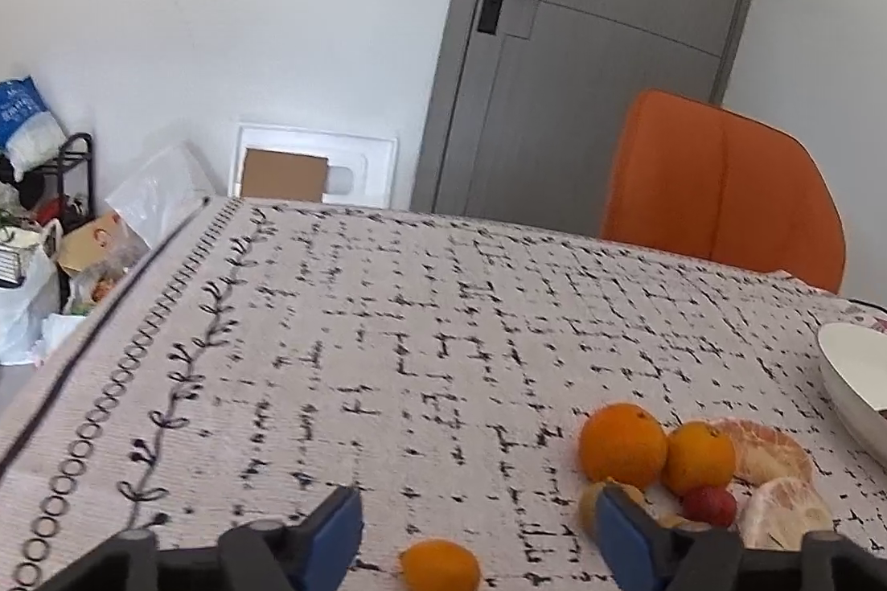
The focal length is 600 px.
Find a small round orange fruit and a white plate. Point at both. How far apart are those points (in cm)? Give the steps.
Small round orange fruit: pixel (624, 442), depth ≈ 25.5 cm
White plate: pixel (870, 369), depth ≈ 42.5 cm
Offset in the image plane ≈ 26.3 cm
Depth offset = 42.5 - 25.5 = 17.0 cm
Straight-line distance = √(offset in the image plane² + depth offset²) = √(26.3² + 17.0²) = 31.3 cm
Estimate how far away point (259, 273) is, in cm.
37.3
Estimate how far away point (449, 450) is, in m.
0.265
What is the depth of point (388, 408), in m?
0.277
